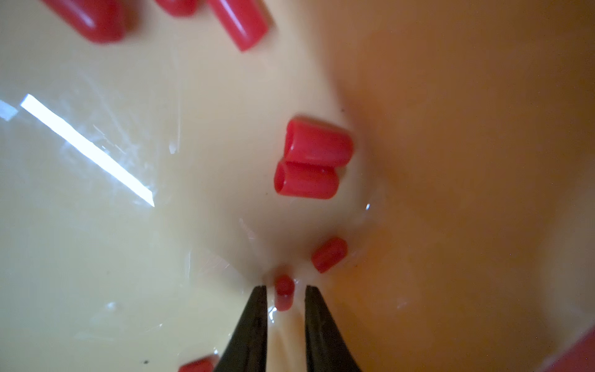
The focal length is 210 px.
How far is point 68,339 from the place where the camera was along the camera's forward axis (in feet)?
0.277

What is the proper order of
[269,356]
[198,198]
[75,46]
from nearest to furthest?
[75,46]
[198,198]
[269,356]

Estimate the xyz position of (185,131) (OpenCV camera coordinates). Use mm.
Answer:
(-33, -15, 65)

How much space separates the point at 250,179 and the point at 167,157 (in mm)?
27

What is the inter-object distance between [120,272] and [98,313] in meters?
0.022

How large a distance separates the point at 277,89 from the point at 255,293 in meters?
0.075

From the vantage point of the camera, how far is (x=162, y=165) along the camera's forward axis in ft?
0.222

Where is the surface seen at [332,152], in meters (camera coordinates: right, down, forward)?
(0.014, -0.010, 0.074)

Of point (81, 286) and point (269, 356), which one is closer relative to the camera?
point (81, 286)

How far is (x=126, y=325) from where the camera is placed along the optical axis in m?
0.088

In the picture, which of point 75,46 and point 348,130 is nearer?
point 75,46

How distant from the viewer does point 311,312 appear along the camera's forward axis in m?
0.078

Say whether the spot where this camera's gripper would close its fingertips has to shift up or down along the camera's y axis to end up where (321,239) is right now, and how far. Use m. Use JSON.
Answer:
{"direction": "up", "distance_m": 0.026}

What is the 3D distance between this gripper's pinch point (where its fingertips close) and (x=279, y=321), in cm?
2.4

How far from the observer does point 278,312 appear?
0.109 metres

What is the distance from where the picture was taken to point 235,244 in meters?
0.087

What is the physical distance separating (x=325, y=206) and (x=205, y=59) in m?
0.066

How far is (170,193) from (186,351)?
0.272 feet

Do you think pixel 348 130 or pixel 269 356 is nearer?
pixel 348 130

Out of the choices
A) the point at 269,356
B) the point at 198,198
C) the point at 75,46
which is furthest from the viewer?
the point at 269,356

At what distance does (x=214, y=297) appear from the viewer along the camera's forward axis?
9.6cm

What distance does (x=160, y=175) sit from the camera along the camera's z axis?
0.069 meters

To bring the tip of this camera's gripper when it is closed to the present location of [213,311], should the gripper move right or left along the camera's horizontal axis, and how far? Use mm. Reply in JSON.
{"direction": "left", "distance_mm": 38}

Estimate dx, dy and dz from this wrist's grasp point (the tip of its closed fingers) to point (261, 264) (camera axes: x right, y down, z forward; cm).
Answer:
(-1.5, -1.6, 0.0)

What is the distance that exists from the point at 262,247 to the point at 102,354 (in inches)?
3.27

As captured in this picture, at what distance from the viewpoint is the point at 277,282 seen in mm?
102

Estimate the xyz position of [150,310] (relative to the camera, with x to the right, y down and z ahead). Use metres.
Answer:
(-0.060, 0.051, 0.089)
